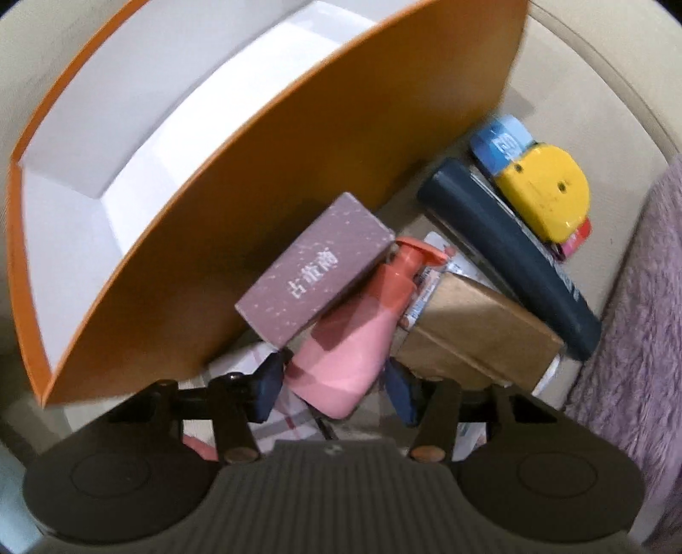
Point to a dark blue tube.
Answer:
[507, 256]

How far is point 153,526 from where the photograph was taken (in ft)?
0.11

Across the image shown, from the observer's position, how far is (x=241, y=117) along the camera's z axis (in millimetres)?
201

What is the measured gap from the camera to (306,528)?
0.04 m

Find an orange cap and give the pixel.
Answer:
[407,260]

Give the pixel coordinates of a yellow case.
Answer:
[546,190]

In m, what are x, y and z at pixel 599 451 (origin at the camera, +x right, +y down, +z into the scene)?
(0.057, 0.036, 0.048)

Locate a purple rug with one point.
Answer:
(635, 341)

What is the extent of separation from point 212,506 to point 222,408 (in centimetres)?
3.5

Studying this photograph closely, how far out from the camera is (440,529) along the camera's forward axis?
0.04 m

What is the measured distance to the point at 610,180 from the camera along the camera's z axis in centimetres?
16.2

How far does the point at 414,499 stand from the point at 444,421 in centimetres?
2.9

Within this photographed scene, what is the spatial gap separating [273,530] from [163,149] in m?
0.27

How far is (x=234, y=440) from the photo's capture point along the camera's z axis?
0.06 meters

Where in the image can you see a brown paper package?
(478, 337)

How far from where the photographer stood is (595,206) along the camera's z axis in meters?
0.17

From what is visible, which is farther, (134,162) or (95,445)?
(134,162)

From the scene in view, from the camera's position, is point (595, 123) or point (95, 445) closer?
point (95, 445)

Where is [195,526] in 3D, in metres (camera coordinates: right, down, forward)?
(-0.025, 0.038, 0.036)

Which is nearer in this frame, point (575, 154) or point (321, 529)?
point (321, 529)

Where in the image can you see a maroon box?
(316, 269)

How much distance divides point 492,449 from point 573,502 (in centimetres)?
2.3

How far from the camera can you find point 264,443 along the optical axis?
194 mm
